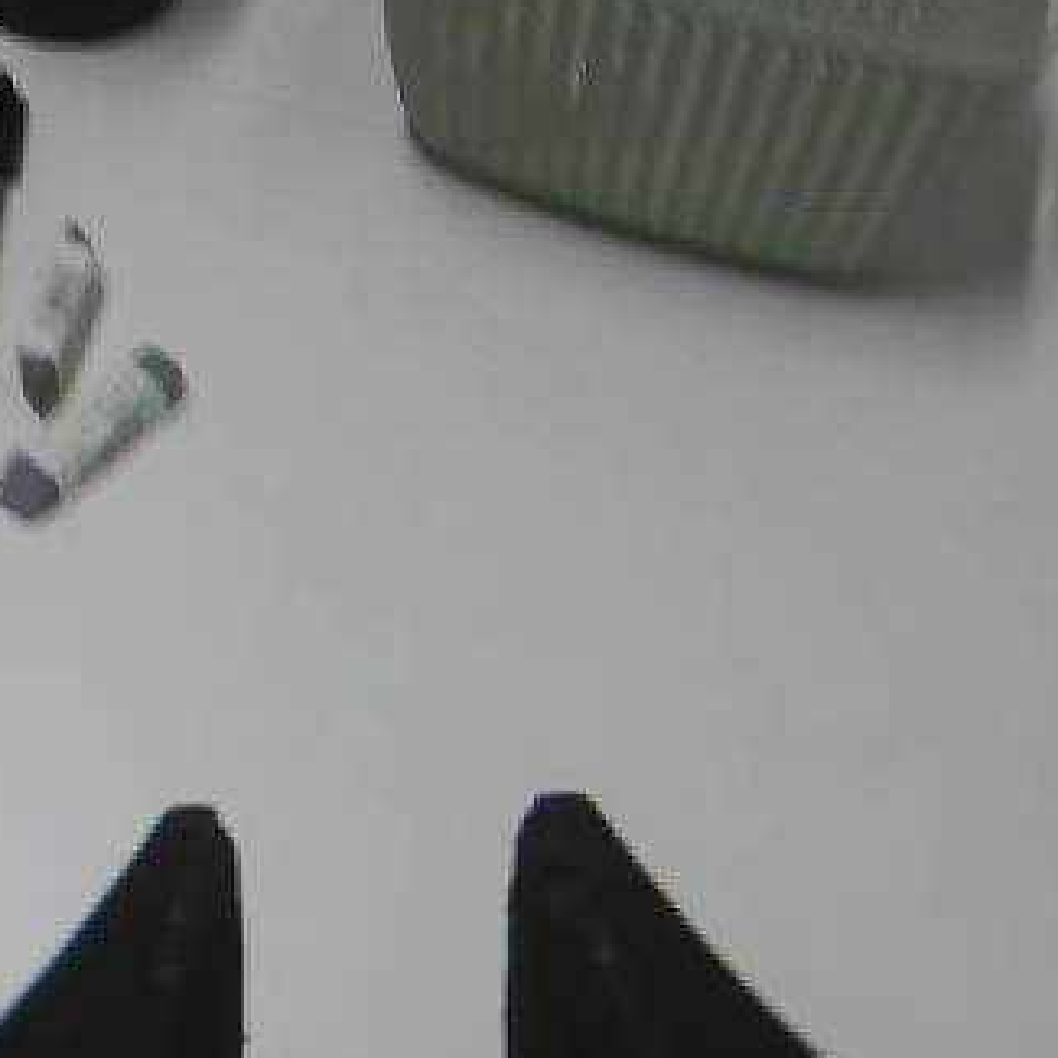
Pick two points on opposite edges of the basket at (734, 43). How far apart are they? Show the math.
Real span ≈ 18.9 cm
Opposite edges: (395, 79), (1046, 79)
Span in pixels = 1046 − 395 = 651 px
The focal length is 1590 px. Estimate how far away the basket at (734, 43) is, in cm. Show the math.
Distance from the camera = focal length × real span / span in pixels = 1590 × 18.9 / 651 = 46.2 cm
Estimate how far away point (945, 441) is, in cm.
46.8
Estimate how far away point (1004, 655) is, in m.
0.42
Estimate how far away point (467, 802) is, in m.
0.39
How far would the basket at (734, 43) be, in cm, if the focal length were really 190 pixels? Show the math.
Distance from the camera = focal length × real span / span in pixels = 190 × 18.9 / 651 = 5.5 cm
